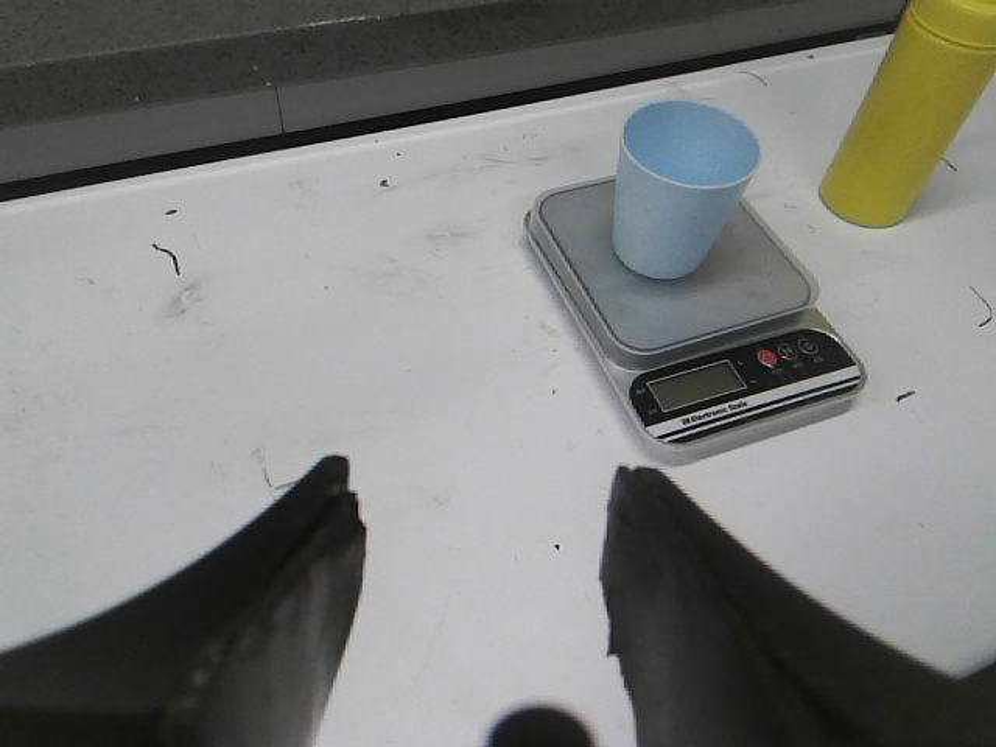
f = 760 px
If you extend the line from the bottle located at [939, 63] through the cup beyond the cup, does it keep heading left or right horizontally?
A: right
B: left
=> B
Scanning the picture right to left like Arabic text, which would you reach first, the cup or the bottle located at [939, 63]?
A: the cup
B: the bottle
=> B
